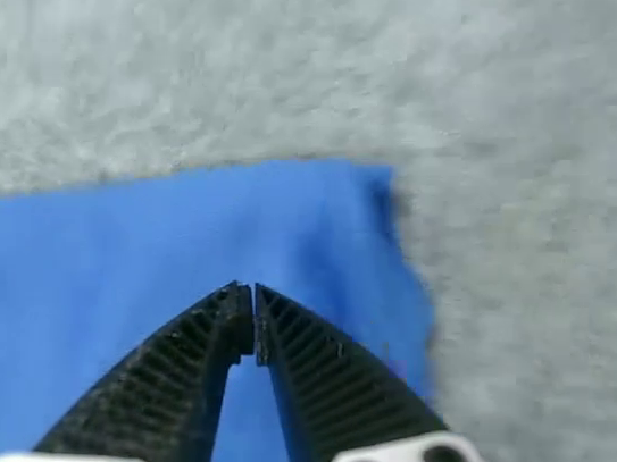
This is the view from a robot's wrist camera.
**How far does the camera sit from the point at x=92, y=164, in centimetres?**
about 16 centimetres

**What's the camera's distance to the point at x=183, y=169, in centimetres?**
about 16 centimetres

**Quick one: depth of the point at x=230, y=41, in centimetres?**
about 16 centimetres

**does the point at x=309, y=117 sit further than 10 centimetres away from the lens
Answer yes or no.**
yes

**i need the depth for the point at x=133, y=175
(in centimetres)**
about 16 centimetres

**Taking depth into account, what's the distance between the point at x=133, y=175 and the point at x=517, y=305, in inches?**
about 5 inches

